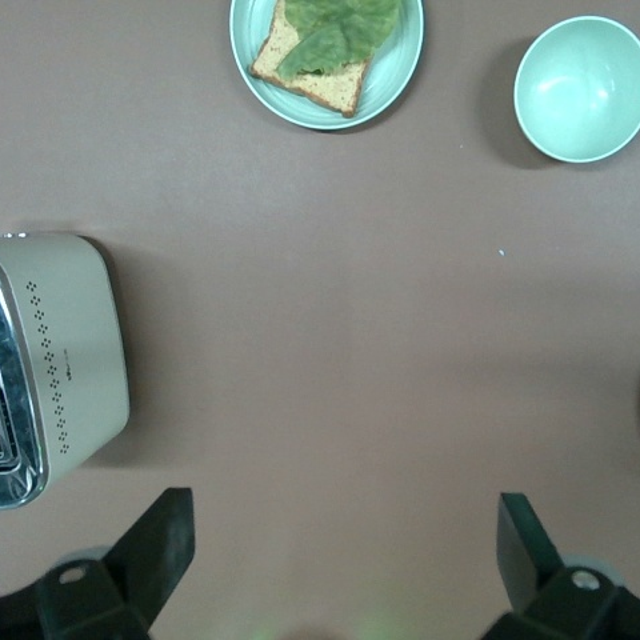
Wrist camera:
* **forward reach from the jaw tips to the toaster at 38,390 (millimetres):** 295
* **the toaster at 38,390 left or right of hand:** left
